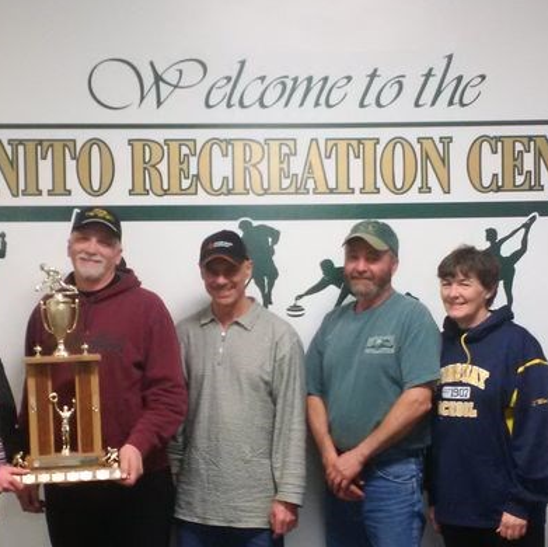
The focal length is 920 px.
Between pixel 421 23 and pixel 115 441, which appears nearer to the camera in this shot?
pixel 115 441

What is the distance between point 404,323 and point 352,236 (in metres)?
0.30

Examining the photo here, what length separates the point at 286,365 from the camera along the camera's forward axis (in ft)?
9.07

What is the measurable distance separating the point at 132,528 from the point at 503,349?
3.92ft

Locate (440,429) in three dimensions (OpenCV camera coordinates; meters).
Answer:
(0.49, 0.46, 2.69)

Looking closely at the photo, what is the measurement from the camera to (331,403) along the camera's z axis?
277 centimetres

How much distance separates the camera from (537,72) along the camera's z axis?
313 centimetres

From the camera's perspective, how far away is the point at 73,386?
2581 millimetres

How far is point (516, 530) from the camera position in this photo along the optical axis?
2532 mm

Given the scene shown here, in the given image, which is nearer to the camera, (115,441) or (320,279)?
(115,441)

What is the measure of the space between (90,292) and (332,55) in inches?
45.3

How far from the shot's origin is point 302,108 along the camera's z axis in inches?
122

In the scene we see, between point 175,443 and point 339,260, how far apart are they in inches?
32.3

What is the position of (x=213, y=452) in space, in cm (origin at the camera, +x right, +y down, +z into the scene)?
(-18, 54, 273)

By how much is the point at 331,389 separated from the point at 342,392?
0.06 metres

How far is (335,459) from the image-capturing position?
8.88 ft

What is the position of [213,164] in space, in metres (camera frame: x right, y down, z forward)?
(-0.20, -0.36, 3.08)

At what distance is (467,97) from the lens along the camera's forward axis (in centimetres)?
312

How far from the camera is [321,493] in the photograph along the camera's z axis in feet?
9.93

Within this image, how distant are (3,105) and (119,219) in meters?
0.54
